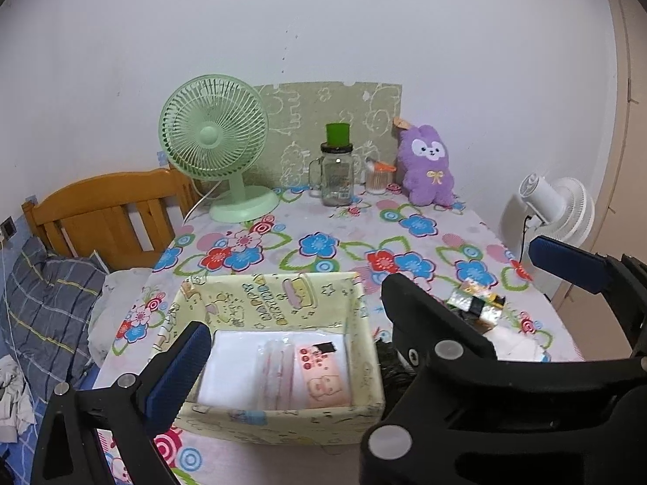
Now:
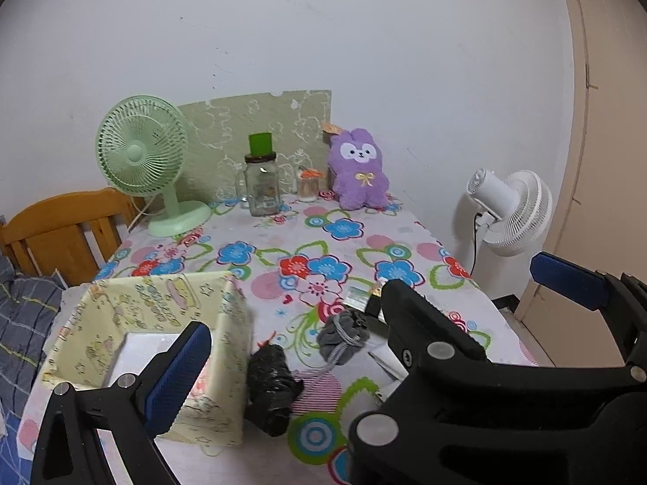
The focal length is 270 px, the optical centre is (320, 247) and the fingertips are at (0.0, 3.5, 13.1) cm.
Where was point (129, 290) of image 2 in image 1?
[233, 289]
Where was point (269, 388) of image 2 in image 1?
[400, 385]
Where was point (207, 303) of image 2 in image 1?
[326, 302]
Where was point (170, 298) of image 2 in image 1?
[283, 297]
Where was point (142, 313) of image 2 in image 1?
[243, 312]
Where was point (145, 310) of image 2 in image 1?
[249, 309]
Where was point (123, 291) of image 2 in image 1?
[224, 290]
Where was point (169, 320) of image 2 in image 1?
[276, 319]
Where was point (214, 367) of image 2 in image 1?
[375, 371]
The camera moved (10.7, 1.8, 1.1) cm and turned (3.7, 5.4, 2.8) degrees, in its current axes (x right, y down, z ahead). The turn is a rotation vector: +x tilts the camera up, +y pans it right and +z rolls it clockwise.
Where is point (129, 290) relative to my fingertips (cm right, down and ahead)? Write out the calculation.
Same point in image 1: (233, 289)
Lens distortion: too large to triangulate
Depth by eye ≈ 25.7 cm
Right of the camera ≈ -22.6 cm
Down from the camera ≈ 5.0 cm
From the fingertips = (right, down, depth) - fingertips = (-22.6, 5.0, 25.7) - (0.0, 3.5, 13.1) = (-22.6, 1.5, 12.6) cm
Between the fingers? no
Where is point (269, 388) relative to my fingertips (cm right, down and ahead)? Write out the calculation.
Same point in image 1: (400, 385)
Lens distortion: too large to triangulate
Depth by eye ≈ 22.3 cm
Right of the camera ≈ -4.7 cm
Down from the camera ≈ 13.1 cm
From the fingertips = (right, down, depth) - fingertips = (-4.7, 13.1, 22.3) - (0.0, 3.5, 13.1) = (-4.7, 9.6, 9.2) cm
Between the fingers? no
